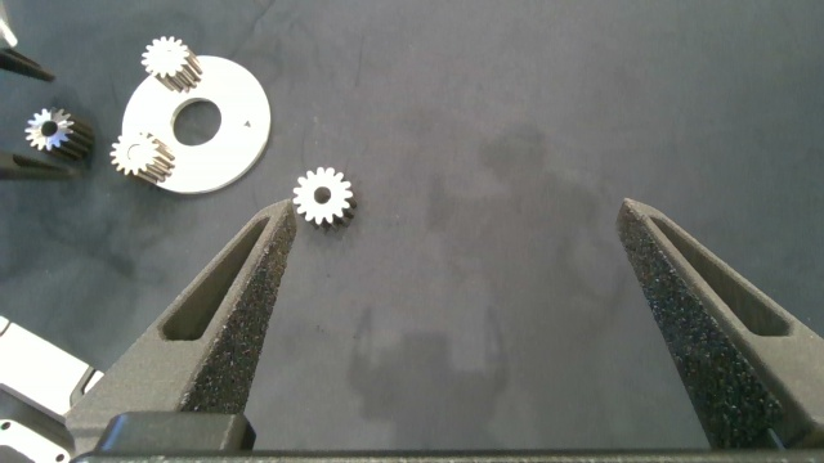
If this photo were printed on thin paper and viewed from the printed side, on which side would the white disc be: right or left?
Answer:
left
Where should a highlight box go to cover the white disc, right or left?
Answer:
left
